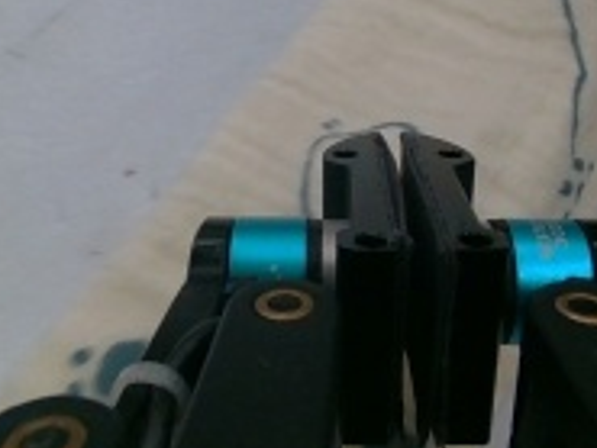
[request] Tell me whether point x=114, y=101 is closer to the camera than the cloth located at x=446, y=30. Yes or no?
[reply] no
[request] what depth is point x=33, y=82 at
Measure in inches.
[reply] Approximately 6.7in.
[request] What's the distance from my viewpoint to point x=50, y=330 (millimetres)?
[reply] I'd say 131mm.
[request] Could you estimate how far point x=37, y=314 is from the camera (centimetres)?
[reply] About 14.4cm from the camera.
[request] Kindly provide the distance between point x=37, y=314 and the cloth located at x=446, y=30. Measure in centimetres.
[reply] Approximately 9.9cm.
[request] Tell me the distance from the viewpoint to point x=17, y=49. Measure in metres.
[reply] Approximately 0.174m.
